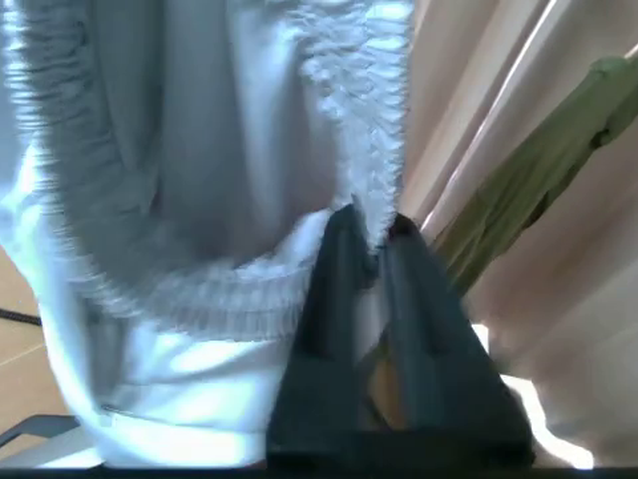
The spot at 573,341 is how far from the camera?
about 91 cm

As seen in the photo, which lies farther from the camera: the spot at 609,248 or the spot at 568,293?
the spot at 568,293

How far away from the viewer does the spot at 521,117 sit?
about 74 cm

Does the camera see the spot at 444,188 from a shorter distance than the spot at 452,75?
nope

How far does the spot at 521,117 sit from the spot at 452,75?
about 15 cm

